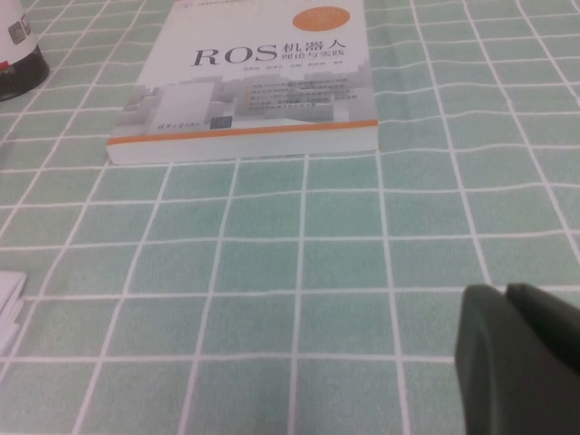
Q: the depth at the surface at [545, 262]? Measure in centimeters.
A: 28.4 centimeters
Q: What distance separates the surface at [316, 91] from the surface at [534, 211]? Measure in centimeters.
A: 17.4 centimeters
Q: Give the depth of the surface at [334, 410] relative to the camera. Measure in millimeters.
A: 236 millimeters
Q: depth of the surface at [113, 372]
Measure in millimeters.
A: 262 millimeters
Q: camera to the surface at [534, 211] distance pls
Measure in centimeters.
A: 31.2 centimeters
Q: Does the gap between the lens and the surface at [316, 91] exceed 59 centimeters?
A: no
